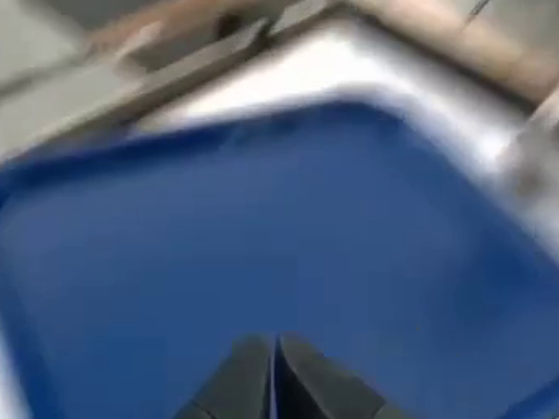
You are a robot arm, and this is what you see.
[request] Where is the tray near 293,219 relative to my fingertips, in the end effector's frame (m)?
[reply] right by 0.049, down by 0.066, forward by 0.347
